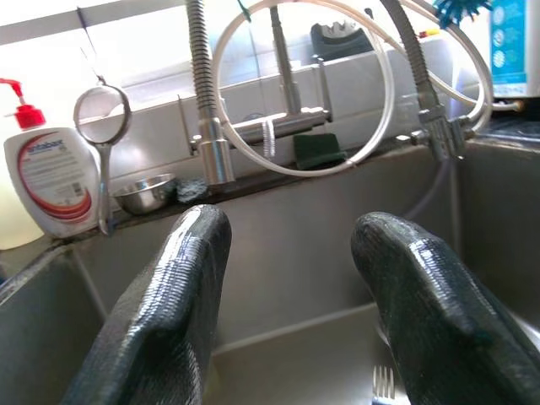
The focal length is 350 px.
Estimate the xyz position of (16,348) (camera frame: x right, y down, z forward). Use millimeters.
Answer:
(-229, 129, 295)

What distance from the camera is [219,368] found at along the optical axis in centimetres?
46.2

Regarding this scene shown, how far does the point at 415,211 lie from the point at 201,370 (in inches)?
18.42

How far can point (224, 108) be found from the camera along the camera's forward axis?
438 mm

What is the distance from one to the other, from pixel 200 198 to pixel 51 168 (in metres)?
0.177

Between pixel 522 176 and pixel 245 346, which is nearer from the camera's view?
pixel 522 176

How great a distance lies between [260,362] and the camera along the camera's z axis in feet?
1.499

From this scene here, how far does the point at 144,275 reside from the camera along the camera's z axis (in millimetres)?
64

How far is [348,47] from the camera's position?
49.3 cm

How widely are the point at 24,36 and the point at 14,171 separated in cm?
18.1

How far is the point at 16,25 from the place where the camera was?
42.3 cm

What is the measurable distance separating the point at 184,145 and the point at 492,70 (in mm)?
428

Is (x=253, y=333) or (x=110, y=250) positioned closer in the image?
(x=110, y=250)

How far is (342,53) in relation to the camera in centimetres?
49.6

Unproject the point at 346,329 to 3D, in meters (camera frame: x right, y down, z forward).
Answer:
(0.101, 0.182, 0.479)

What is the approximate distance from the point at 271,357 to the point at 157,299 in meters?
0.450

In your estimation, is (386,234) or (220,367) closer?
(386,234)

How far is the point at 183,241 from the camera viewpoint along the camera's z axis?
0.073m

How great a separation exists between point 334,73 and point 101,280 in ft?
1.370

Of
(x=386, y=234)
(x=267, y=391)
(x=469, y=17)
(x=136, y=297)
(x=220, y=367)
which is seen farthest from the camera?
(x=220, y=367)

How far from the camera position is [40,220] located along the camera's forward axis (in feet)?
1.337

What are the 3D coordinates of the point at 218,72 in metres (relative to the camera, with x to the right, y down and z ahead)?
(-0.070, -0.161, 0.418)

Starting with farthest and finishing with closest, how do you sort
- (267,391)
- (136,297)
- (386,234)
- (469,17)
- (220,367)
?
(220,367) → (267,391) → (469,17) → (386,234) → (136,297)
